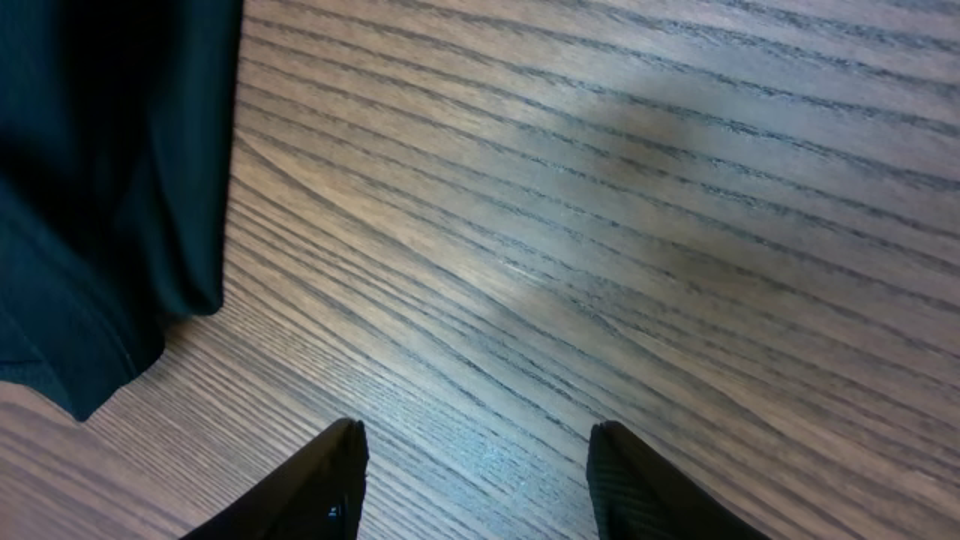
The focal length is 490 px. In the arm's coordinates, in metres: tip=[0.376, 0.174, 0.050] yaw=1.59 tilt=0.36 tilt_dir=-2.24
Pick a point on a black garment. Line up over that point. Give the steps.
Black garment: pixel (117, 66)
Where the gripper would land: (528, 345)
Offset right in the picture: about -0.149 m
Offset up in the picture: about 0.088 m
Picture right, in the arm's axes = (cos(yaw), sin(yaw)) = (cos(1.59), sin(1.59)) = (-0.019, 1.000)
Picture up, in the arm's axes = (-sin(yaw), cos(yaw)) = (-1.000, -0.019)
Move = offset right * picture right + offset up * picture up = -0.149 * (-0.019, 1.000) + 0.088 * (-1.000, -0.019) = (-0.085, -0.151) m
Goal = tip + move = (0.376, 0.174) + (-0.085, -0.151) = (0.291, 0.023) m
Length of the move = sqrt((-0.085)^2 + (-0.151)^2) = 0.173 m
Lined up to begin with (within 0.02 m)? 0.173 >= 0.02, so no
